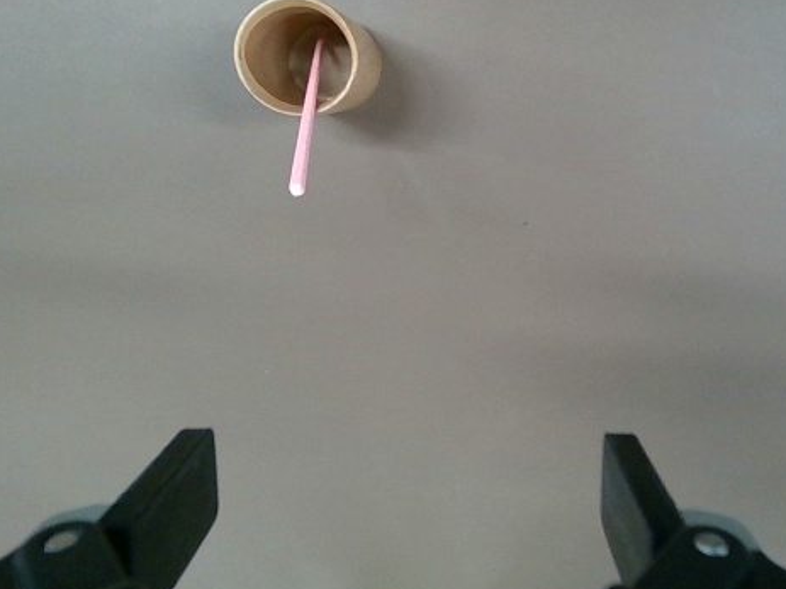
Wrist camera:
Q1. How far would the fingers have to move in a straight line to touch the tan cup located at column 279, row 29? Answer in a sentence.
A1. The straight-line distance between the gripper tips and the tan cup located at column 279, row 29 is 393mm.

Q2. Find the gripper displacement, left-right and up-down in the camera view, that aligns it with the pink chopstick located at column 297, row 180. Answer in a sentence.
A2. The in-plane displacement between the gripper axis and the pink chopstick located at column 297, row 180 amounts to 87mm left and 49mm up.

Q3. How far back from the lens is the pink chopstick located at column 297, row 180? Answer in a sentence.
A3. From where the picture was taken, the pink chopstick located at column 297, row 180 is about 407mm away.

